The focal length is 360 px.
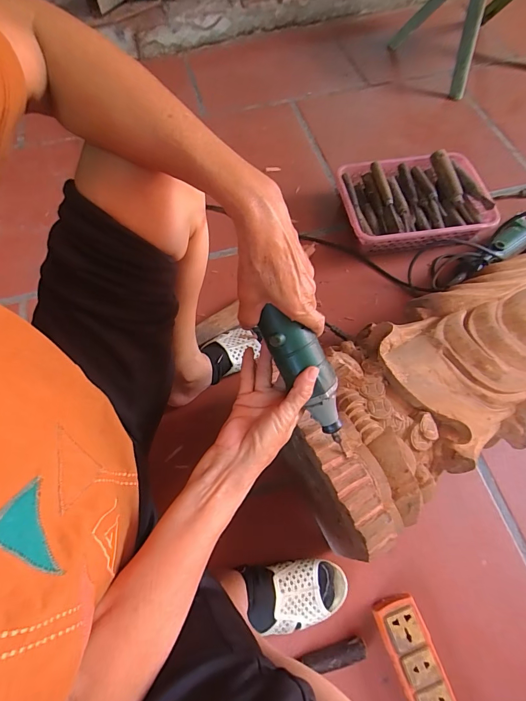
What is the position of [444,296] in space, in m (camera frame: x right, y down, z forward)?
(0.301, -0.090, 0.592)

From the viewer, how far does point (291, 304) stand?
330 millimetres

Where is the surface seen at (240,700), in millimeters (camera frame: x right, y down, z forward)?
(-15, 225, 229)

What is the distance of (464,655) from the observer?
0.515m

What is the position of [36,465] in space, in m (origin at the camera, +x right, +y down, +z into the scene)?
(-0.169, 0.086, 0.265)

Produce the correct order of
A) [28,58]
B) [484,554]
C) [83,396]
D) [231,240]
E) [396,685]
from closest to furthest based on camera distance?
[28,58]
[83,396]
[396,685]
[484,554]
[231,240]

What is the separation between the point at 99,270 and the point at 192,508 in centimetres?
24.1

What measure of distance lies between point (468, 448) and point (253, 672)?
0.376m

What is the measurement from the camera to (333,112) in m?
1.057

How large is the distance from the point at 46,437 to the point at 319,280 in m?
0.636

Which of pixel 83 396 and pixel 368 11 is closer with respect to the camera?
pixel 83 396

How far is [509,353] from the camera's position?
514 mm

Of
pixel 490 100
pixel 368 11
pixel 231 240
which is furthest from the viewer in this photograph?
pixel 368 11

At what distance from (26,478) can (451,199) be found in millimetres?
918

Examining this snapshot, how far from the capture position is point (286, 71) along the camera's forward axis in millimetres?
1172

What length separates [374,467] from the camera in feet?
1.385

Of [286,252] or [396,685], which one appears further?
[396,685]

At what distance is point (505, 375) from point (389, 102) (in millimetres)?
973

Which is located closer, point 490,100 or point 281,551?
point 281,551

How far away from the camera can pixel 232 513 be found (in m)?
0.334

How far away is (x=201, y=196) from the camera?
1.253 feet

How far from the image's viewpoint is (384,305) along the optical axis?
29.95 inches

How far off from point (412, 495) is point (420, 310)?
0.316 m
